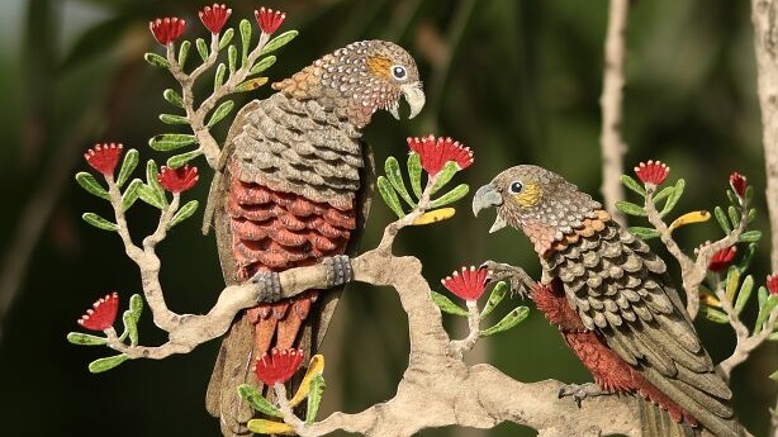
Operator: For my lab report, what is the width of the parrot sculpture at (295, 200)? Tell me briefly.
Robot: About 0.8in across.
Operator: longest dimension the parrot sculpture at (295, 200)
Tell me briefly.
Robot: Probably 2.3in.
